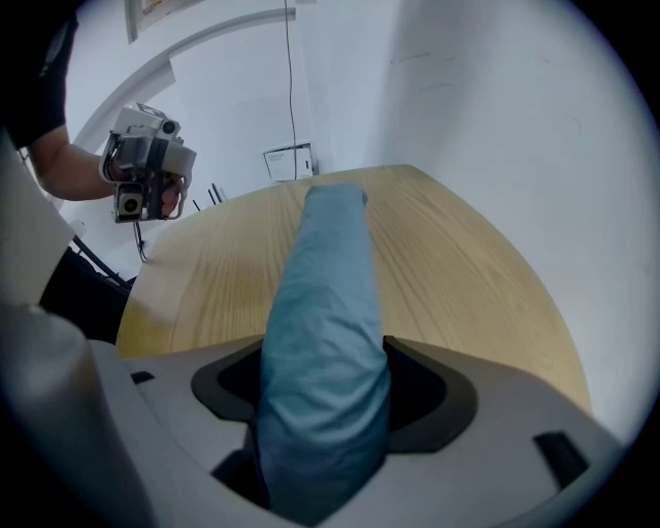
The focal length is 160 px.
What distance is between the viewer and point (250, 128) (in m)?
0.685

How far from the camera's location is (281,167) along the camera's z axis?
91.8 cm

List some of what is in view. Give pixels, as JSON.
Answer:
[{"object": "table", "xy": [454, 269]}, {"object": "umbrella", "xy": [324, 277]}]

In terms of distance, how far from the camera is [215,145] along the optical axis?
0.692 meters

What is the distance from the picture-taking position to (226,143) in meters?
0.708
